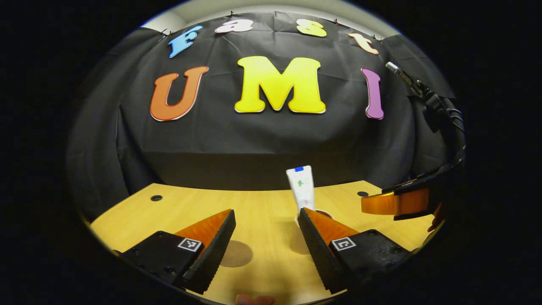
1. The surface at (180, 202) or the surface at (377, 114), which one's closer?
The surface at (180, 202) sits closer.
2. From where this photo was taken, how far away is the surface at (250, 143)?
Roughly 0.443 m.
3. Find out if the surface at (346, 84) is farther than 0.19 m from the camera
Return a boolean.
true
4. Tell me the distance from the viewpoint to the surface at (272, 97).
The depth is 0.439 m.
